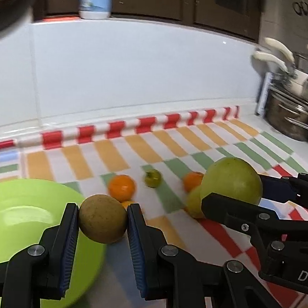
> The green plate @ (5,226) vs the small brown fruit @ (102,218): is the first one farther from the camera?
Yes
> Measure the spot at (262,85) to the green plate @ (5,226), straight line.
33.7 inches
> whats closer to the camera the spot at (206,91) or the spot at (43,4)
The spot at (43,4)
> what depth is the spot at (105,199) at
4.4 inches
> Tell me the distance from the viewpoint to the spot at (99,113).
17.4 inches
